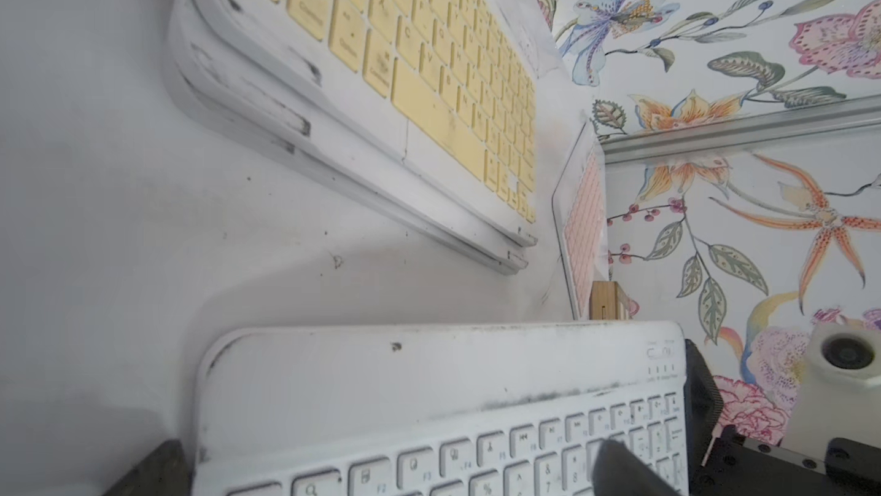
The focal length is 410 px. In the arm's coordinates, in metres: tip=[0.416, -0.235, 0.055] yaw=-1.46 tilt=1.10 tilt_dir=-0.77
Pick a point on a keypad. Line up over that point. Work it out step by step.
Keypad: at (447, 385)
Spot straight below the gripper: (333, 449)
Offset right in the picture ≈ 0.035 m
Offset up in the picture ≈ 0.010 m
Picture right, in the arm's axes = (cos(yaw), sin(yaw)) = (cos(-1.46), sin(-1.46)) = (0.111, -0.994)
Picture up, in the arm's axes = (-sin(yaw), cos(yaw)) = (0.994, 0.111)
Move = offset right × picture right + offset up × picture up = 0.035 × (0.111, -0.994) + 0.010 × (0.994, 0.111) = (0.014, -0.034) m
New position = tip + move = (0.416, -0.235) + (0.014, -0.034) = (0.430, -0.269) m
Distance to move = √(0.014² + (-0.034)²) = 0.037 m
Lined up before the move (within 0.02 m)? 0.037 ≥ 0.02, so no
